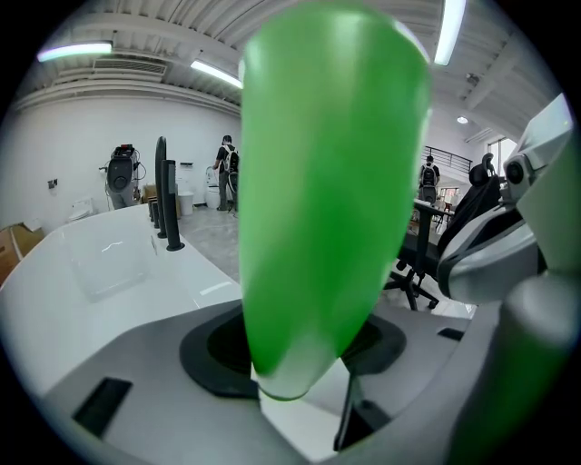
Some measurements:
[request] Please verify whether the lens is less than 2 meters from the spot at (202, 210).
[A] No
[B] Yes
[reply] A
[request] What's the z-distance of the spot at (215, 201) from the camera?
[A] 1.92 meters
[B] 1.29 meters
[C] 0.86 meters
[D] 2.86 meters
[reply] D
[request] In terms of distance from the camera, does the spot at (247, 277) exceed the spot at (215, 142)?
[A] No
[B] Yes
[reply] A
